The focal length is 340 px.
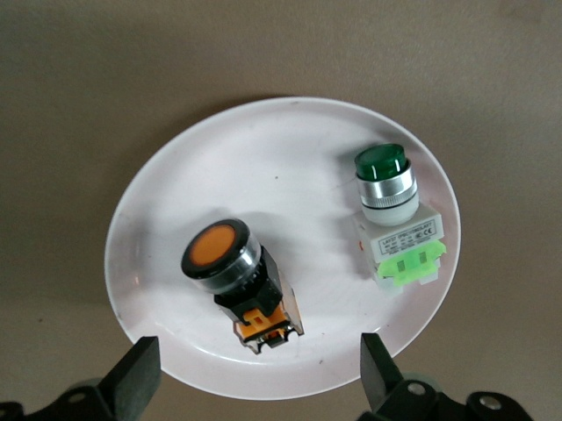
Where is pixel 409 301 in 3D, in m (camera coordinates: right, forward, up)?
(0.079, 0.213, -0.055)

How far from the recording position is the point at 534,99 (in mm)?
175

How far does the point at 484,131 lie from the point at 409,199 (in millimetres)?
63

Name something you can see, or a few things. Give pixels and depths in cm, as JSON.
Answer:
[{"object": "orange switch", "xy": [233, 262], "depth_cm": 14.7}, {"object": "green component", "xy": [395, 219], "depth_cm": 16.2}]

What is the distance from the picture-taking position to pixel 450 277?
0.19 metres

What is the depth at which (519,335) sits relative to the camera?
254 millimetres

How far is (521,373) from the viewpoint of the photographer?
274 millimetres

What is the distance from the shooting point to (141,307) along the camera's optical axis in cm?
18.3

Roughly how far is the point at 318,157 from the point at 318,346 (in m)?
0.13

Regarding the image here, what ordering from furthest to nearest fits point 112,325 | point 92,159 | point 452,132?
point 112,325, point 452,132, point 92,159

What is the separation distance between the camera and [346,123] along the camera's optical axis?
15.8 cm

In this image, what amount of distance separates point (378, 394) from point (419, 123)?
4.98 inches

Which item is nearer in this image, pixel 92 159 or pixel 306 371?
pixel 92 159

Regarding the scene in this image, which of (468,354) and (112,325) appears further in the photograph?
(468,354)

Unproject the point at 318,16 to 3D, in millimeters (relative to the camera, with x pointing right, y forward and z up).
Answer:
(15, 144, 84)

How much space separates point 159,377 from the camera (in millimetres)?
151

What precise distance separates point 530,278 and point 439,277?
8.5cm

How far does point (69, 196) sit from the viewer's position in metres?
0.16
